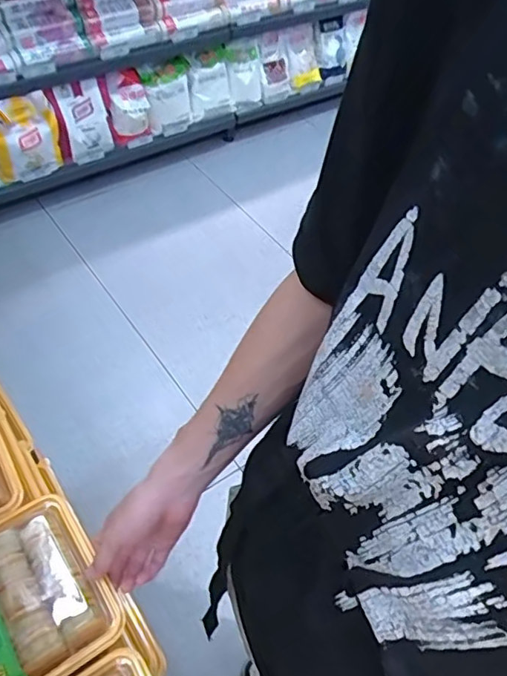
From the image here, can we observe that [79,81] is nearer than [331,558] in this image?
No

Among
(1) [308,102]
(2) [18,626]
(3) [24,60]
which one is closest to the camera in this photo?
(2) [18,626]

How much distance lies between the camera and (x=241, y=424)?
0.460m

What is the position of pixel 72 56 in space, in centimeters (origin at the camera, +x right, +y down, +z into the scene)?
(-48.7, -75.8, 151.5)

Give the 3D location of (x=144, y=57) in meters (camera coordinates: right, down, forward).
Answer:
(-0.322, -0.830, 1.665)

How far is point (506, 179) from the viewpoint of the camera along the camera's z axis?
200mm

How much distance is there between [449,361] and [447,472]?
0.159 ft

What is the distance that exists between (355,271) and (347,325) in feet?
0.097

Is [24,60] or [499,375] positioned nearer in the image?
[499,375]

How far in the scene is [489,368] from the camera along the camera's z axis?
0.736 feet

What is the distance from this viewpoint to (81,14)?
4.776 ft

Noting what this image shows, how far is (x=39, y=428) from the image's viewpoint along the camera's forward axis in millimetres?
1327

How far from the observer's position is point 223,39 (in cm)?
178.8

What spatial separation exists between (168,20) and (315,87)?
691mm

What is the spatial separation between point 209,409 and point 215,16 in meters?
1.651

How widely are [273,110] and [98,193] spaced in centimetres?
73.4

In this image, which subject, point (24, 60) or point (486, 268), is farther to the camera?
point (24, 60)

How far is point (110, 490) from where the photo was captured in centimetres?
126.9

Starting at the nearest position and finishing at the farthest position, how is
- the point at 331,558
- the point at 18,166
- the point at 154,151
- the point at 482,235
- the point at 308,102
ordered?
the point at 482,235 < the point at 331,558 < the point at 18,166 < the point at 154,151 < the point at 308,102

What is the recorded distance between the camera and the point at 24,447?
0.730 meters

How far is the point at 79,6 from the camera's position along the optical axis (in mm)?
1426

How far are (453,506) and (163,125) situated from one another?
5.892 ft

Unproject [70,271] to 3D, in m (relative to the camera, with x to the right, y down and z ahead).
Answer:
(-0.558, -0.203, 1.701)
